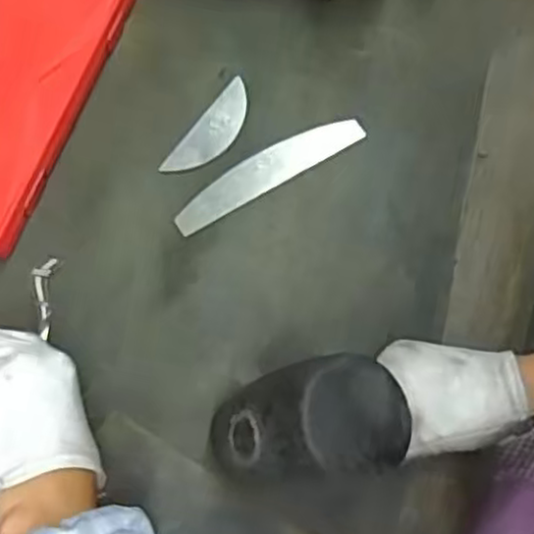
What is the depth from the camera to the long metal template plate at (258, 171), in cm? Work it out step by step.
Opposite edges: (174, 224), (357, 120)
Actual size parallel to the image plane: about 15.2 cm
Size in pixels = sqrt((357 - 174)^2 + (224 - 120)^2) = 210 px
Focal length: about 720 px
Depth = focal length * actual size / size in pixels = 720 * 15.2 / 210 = 52.1 cm
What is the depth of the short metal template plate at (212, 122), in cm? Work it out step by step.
Opposite edges: (242, 80), (163, 173)
Actual size parallel to the image plane: about 9.1 cm
Size in pixels = sqrt((242 - 163)^2 + (173 - 80)^2) = 122 px
Depth = focal length * actual size / size in pixels = 720 * 9.1 / 122 = 53.7 cm
